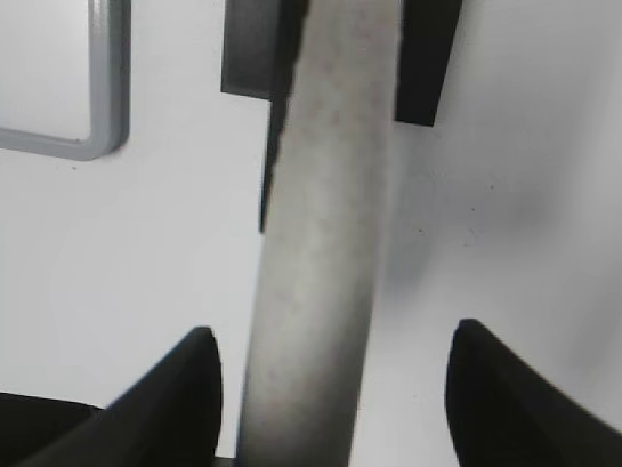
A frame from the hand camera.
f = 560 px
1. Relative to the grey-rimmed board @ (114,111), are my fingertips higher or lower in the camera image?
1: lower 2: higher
1
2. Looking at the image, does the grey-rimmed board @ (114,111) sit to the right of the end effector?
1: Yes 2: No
2
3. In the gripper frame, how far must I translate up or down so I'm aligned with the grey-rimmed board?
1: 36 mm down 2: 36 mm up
2
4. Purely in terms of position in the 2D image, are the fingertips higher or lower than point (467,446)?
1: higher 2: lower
1
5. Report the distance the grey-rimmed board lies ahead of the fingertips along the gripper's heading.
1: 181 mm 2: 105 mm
2
